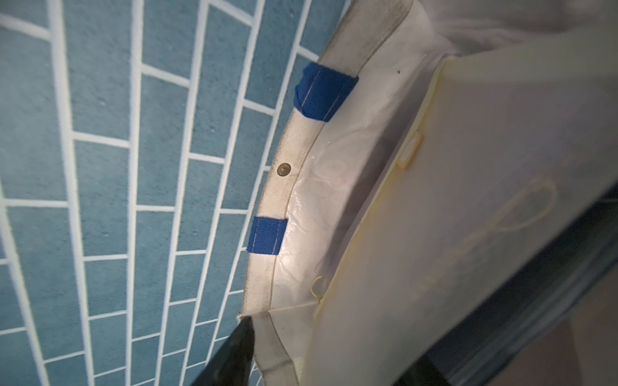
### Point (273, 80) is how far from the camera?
222 mm or so.

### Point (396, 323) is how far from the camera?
100 mm or so.

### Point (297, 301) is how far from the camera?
251 mm or so.

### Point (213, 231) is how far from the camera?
279 mm or so.

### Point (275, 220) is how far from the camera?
224 mm or so.

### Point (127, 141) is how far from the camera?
190 mm or so.

